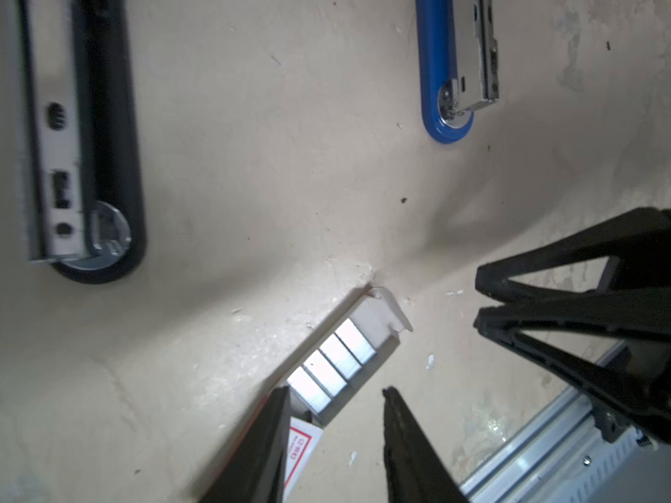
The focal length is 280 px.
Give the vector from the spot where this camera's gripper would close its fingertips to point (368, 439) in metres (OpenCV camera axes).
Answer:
(0.024, 0.070, 0.098)

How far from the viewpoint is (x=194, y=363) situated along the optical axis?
150 millimetres

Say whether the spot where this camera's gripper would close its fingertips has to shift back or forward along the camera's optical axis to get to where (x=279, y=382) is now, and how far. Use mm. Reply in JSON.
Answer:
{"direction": "forward", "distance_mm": 71}

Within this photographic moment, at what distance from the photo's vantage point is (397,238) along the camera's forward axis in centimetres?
18.5

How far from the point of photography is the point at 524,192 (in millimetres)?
220

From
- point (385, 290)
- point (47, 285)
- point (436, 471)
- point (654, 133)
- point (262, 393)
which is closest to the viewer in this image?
point (436, 471)

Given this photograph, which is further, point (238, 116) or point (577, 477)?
point (577, 477)

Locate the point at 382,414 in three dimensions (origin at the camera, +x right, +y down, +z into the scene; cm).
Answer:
(3.2, 10.4, 19.6)

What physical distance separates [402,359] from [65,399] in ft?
0.603

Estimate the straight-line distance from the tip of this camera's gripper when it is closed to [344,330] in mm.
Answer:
83

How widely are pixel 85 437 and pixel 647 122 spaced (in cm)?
48.2

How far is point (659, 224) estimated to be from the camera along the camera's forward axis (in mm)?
124

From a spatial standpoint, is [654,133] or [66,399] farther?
[654,133]

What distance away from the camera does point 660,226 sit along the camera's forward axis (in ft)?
0.404

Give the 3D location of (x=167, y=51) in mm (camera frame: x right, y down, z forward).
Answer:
(-79, -88, 130)

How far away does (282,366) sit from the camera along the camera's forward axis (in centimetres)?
16.6

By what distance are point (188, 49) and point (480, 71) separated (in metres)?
0.154

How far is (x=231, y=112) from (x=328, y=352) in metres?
0.138

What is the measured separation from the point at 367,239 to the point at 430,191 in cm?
5.6

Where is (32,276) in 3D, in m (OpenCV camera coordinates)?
(-0.132, 0.010, 0.122)

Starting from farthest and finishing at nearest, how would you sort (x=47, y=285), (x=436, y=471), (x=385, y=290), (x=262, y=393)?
(x=385, y=290) > (x=262, y=393) > (x=47, y=285) > (x=436, y=471)

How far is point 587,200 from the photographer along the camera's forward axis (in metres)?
0.248

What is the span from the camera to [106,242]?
122mm

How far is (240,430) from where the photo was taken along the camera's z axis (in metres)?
0.162

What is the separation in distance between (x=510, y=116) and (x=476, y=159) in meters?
0.044

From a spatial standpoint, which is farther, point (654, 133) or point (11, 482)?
point (654, 133)

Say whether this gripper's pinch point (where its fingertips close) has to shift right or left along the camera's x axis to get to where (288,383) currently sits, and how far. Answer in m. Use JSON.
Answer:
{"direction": "left", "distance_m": 0.027}
